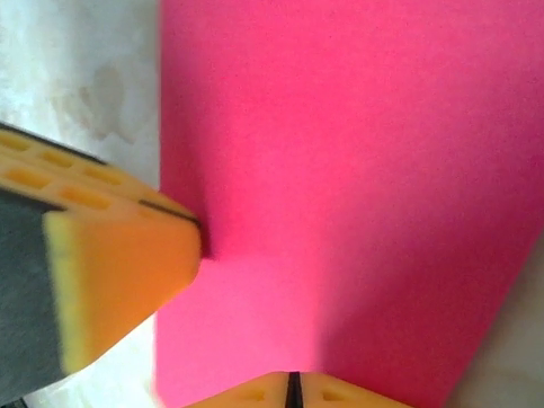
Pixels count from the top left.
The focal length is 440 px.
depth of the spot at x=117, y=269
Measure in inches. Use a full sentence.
The z-distance from the camera to the spot at x=117, y=269 is 3.7 in.
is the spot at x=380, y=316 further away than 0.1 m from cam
no
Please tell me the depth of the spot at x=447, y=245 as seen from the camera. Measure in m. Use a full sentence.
From the lens, the spot at x=447, y=245 is about 0.073 m away.
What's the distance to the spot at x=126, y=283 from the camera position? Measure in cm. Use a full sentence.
The spot at x=126, y=283 sits 9.7 cm from the camera.
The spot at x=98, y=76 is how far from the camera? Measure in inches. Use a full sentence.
The depth of the spot at x=98, y=76 is 6.5 in.
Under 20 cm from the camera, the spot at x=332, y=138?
yes
